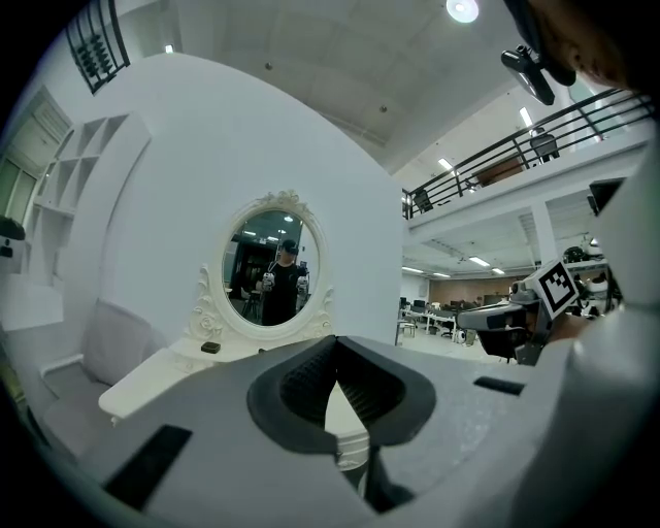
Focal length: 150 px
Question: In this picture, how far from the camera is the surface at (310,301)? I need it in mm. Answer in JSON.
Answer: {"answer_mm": 727}

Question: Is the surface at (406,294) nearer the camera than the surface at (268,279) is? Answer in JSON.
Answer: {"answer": false}

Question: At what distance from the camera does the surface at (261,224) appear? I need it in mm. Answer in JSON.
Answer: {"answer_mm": 697}

